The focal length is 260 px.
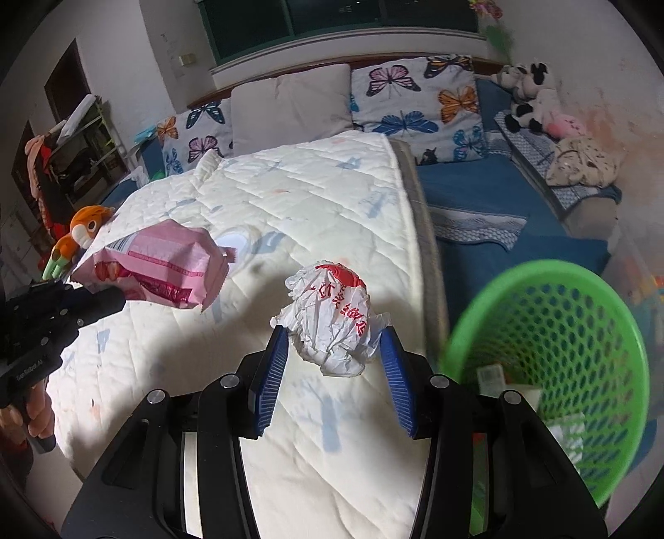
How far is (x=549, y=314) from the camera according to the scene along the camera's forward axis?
22.0 cm

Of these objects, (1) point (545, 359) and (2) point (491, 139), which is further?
(2) point (491, 139)

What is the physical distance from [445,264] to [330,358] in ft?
1.822

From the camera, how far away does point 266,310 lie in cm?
23.0

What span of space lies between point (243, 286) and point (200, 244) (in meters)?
0.119

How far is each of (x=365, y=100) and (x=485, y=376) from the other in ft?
3.338

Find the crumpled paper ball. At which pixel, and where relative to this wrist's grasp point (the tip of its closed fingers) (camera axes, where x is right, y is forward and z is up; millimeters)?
[332,319], offset (-2, -18, 13)

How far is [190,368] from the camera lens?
0.656 ft

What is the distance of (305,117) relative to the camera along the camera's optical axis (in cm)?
93.5

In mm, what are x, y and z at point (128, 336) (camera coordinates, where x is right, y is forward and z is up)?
(-260, 237, -88)

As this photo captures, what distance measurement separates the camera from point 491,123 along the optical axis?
885 millimetres

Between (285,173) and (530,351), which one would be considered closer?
(530,351)

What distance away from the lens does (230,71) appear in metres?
1.433

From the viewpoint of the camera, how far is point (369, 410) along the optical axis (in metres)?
0.157

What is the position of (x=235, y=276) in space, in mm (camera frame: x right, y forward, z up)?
(-108, 267, -11)

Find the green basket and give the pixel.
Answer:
(552,357)

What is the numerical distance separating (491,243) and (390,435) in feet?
2.050

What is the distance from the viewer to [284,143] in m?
0.992

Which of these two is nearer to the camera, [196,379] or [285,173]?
[196,379]
